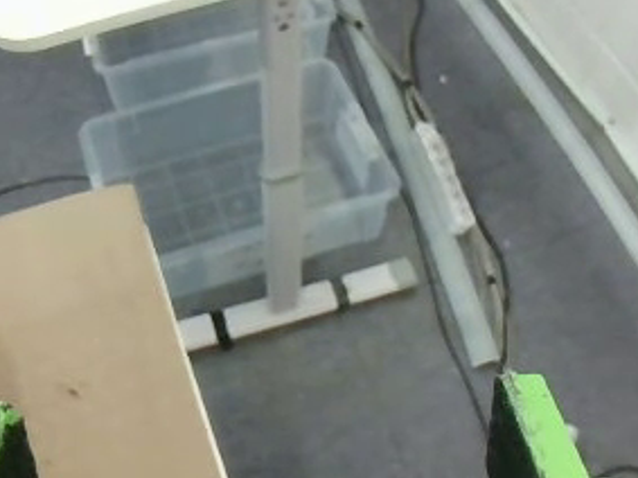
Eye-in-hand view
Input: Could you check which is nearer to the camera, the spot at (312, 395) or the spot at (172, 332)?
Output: In this photo, of the spot at (312, 395) and the spot at (172, 332), the one closer to the camera is the spot at (172, 332).
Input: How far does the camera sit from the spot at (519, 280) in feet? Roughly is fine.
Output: The range from the camera to the spot at (519, 280) is 5 ft.
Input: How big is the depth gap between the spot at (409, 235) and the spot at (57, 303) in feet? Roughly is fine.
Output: Subtracting the depth of the spot at (57, 303) from that of the spot at (409, 235) gives 4 ft.
